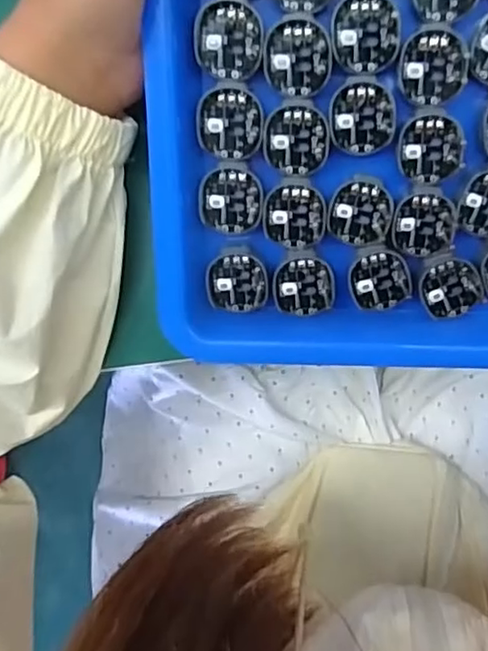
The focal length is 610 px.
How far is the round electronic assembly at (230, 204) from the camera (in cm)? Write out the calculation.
Edge pixels: (233, 165), (233, 234)
Physical span ≈ 2.8 cm
Apparent span = 234 − 165 = 69 px
Distance = focal length × physical span ÷ apparent span = 610 × 2.8 ÷ 69 = 24.8 cm
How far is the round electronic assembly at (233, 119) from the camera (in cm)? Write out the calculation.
Edge pixels: (229, 86), (229, 159)
Physical span ≈ 2.8 cm
Apparent span = 159 − 86 = 73 px
Distance = focal length × physical span ÷ apparent span = 610 × 2.8 ÷ 73 = 23.4 cm
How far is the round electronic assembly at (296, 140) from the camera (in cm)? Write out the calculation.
Edge pixels: (298, 103), (298, 175)
Physical span ≈ 2.8 cm
Apparent span = 175 − 103 = 72 px
Distance = focal length × physical span ÷ apparent span = 610 × 2.8 ÷ 72 = 23.7 cm
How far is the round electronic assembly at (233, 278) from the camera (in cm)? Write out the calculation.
Edge pixels: (206, 282), (268, 282)
Physical span ≈ 2.6 cm
Apparent span = 268 − 206 = 62 px
Distance = focal length × physical span ÷ apparent span = 610 × 2.6 ÷ 62 = 25.6 cm
